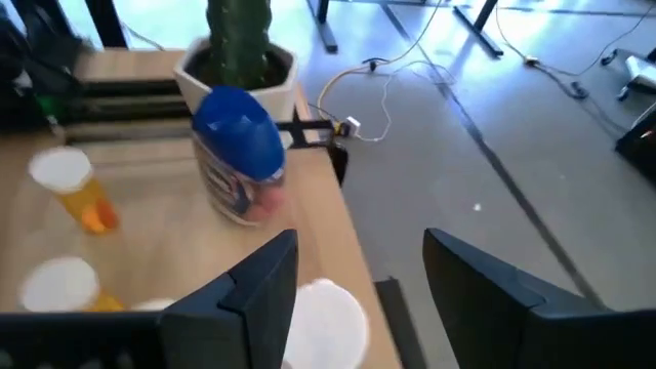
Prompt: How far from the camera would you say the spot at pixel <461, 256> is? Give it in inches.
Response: 3.3 in

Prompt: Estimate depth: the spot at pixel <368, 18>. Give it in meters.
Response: 2.639 m

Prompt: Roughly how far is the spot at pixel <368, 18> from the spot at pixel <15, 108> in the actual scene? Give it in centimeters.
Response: 261.9 cm

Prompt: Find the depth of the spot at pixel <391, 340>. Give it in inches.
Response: 8.6 in

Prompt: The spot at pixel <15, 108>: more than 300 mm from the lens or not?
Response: yes

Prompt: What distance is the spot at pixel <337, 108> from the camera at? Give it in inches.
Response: 75.4 in

